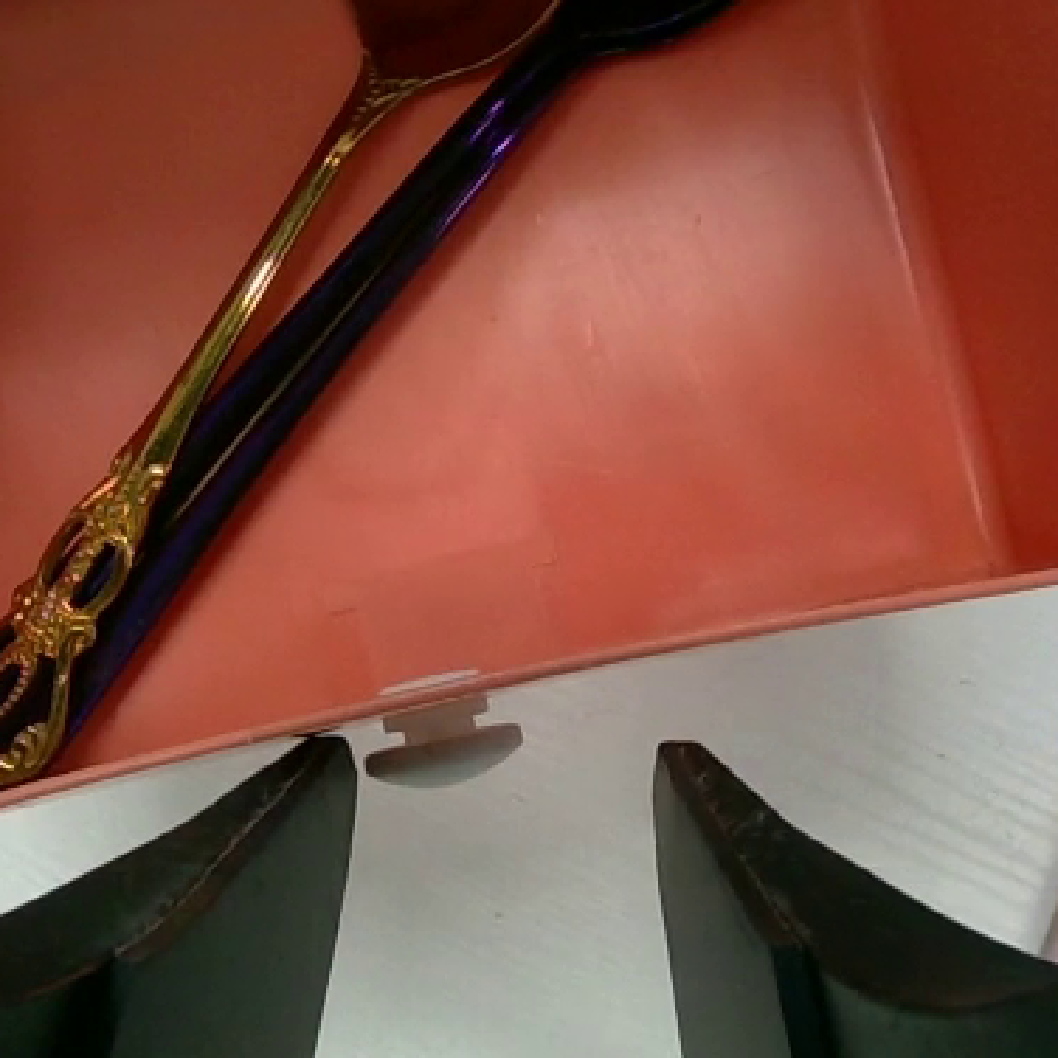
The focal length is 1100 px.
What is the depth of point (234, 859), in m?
0.099
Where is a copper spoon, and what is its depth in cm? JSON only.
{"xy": [445, 12], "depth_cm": 17.4}
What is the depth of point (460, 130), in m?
0.177
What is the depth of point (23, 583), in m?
0.186
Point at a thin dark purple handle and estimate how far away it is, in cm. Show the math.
Pixel: (277, 386)
Edge pixels: (107, 614), (548, 33)
Apparent size = sqrt((548 - 107)**2 + (614 - 33)**2) = 729 px
Physical size ~ 11.9 cm
Depth = focal length * physical size / apparent size = 1100 * 11.9 / 729 = 18.0 cm
